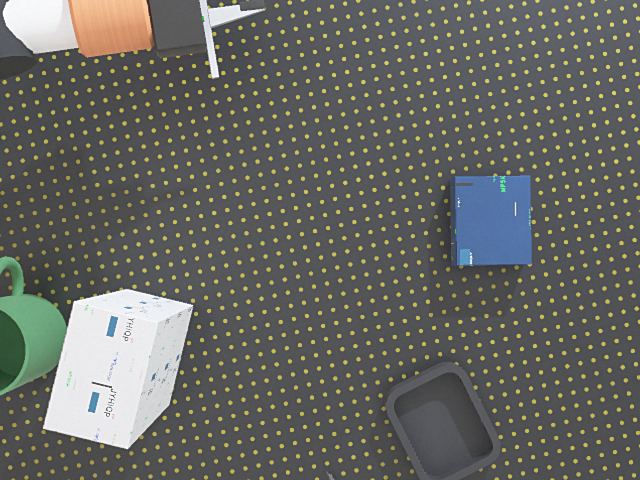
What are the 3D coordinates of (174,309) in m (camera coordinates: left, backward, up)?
(0.127, -0.753, -0.061)

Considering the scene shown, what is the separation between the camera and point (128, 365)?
64.6cm

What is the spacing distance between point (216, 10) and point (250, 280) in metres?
0.257

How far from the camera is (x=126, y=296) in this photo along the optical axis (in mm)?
763

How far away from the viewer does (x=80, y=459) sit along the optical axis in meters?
0.825

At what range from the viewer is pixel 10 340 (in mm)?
822

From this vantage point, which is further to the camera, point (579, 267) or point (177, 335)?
point (579, 267)

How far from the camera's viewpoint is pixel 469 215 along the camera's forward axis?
796mm

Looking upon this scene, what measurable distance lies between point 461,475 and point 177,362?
28.7 centimetres

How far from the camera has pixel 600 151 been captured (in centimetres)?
82.7

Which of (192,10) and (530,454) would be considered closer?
(192,10)

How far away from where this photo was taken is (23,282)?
801 mm

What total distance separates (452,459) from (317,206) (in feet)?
0.900

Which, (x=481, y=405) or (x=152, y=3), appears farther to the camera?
(x=481, y=405)

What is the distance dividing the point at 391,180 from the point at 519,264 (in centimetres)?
14.4

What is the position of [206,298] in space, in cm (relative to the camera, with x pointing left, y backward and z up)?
(10.9, -82.6, -5.6)

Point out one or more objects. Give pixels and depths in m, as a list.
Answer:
- box (117, 366): 0.646 m

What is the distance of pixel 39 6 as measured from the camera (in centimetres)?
67.7
